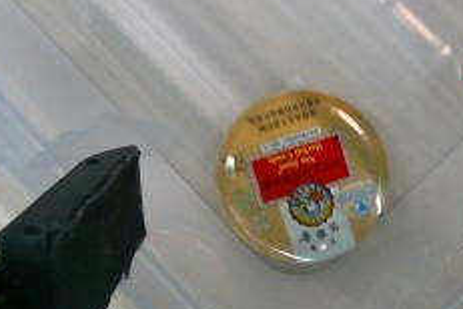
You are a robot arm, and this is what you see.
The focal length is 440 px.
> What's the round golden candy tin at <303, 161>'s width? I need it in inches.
Around 2.7 inches, I'd say.
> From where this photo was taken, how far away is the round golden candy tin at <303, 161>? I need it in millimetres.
Depth: 172 millimetres.
